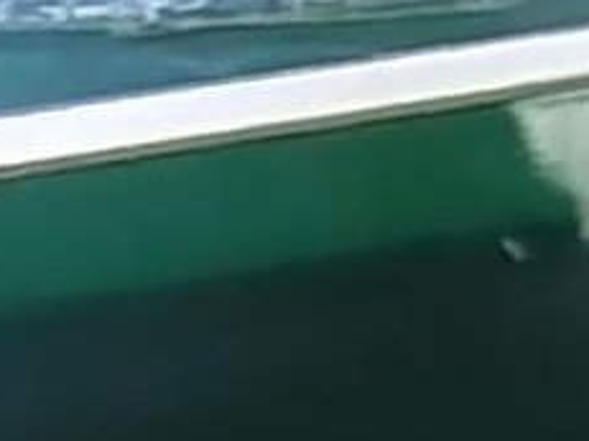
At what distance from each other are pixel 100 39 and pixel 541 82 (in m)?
0.198

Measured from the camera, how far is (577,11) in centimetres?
80.5

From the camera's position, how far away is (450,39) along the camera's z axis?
79.7 cm

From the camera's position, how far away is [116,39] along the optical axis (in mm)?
827

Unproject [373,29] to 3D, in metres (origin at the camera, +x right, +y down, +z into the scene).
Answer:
(0.034, -0.082, 0.804)

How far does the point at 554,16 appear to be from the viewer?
80.2cm

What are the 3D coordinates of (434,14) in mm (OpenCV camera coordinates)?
(61, -89, 809)

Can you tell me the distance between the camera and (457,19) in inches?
31.64

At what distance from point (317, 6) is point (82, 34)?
10.6 centimetres

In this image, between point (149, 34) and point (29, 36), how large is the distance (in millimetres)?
59

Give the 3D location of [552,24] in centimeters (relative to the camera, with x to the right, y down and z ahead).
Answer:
(10.9, -8.4, 79.8)

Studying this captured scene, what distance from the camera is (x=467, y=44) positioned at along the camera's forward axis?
2.580ft

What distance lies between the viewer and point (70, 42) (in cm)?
83.9

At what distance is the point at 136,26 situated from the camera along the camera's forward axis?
82.1 centimetres

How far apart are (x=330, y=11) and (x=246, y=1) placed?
3.9cm

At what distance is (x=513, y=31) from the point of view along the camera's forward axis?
0.794 meters

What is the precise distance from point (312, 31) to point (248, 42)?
0.029m
